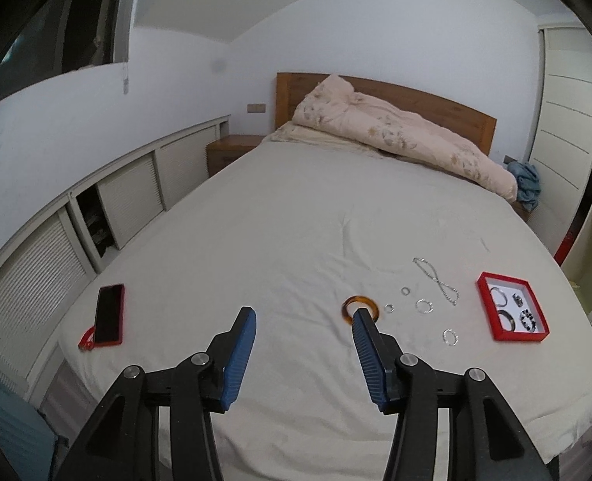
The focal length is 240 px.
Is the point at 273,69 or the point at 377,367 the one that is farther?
the point at 273,69

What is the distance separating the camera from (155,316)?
38.1cm

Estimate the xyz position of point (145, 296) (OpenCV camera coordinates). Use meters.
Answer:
(-0.311, 0.112, 0.417)

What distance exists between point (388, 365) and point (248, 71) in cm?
218.4

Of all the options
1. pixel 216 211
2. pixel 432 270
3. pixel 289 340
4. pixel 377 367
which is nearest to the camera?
pixel 377 367

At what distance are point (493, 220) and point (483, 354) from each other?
79.6 centimetres

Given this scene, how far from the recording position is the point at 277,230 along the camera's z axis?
631 mm

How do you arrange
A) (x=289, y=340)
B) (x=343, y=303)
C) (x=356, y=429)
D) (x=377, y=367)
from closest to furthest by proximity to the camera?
(x=377, y=367)
(x=356, y=429)
(x=289, y=340)
(x=343, y=303)

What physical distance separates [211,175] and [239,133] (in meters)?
0.49

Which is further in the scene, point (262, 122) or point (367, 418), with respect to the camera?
point (262, 122)

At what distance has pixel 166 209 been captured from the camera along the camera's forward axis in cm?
144.5

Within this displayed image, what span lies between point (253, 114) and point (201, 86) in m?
0.57

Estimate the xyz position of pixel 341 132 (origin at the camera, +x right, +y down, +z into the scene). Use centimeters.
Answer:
(28.2, -67.9, 138.1)

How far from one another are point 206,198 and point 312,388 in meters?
0.68

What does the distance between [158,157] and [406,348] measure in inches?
60.92

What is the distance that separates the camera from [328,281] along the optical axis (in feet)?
1.59

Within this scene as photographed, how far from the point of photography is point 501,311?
404 millimetres

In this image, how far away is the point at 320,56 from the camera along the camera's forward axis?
1.45 metres

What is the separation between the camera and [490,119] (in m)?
1.27

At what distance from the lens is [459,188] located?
1102 mm

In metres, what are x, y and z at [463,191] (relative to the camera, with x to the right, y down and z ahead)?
(0.914, -0.284, 1.072)

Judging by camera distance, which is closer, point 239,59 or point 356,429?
point 356,429

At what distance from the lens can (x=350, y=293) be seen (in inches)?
18.16
